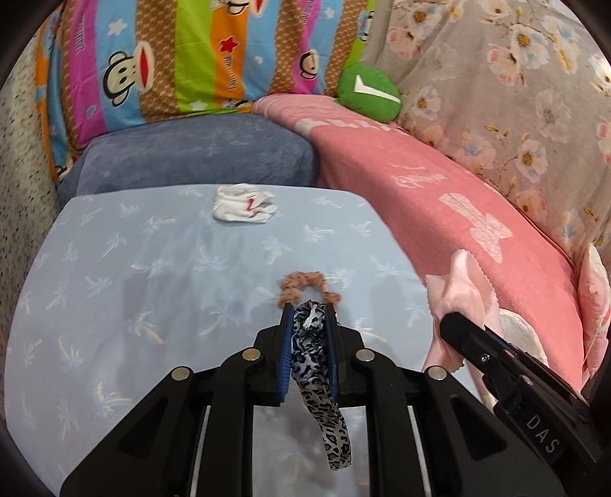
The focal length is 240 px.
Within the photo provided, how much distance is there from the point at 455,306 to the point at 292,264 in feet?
0.74

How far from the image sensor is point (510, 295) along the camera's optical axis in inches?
13.37

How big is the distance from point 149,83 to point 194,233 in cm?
64.5

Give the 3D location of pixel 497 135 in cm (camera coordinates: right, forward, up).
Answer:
(79.7, 67.4, 48.7)

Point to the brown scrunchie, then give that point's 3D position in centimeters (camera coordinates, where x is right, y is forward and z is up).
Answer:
(301,285), at (-1.1, 28.5, -4.3)

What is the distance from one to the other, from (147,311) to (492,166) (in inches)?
47.91

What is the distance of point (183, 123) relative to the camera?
652 millimetres

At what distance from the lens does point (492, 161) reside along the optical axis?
0.75 meters

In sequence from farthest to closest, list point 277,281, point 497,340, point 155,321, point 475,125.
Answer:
1. point 475,125
2. point 277,281
3. point 155,321
4. point 497,340

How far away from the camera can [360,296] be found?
0.996ft

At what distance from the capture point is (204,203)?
36.0cm

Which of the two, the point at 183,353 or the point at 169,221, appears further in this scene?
the point at 169,221

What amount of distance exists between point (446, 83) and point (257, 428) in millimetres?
1283

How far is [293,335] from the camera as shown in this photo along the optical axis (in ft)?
0.34

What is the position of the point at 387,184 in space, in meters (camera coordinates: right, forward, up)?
(0.180, 0.520, 0.155)

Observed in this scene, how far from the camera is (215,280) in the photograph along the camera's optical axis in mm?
268

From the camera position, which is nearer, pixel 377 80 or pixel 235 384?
pixel 235 384

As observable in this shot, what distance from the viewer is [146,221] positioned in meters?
0.30
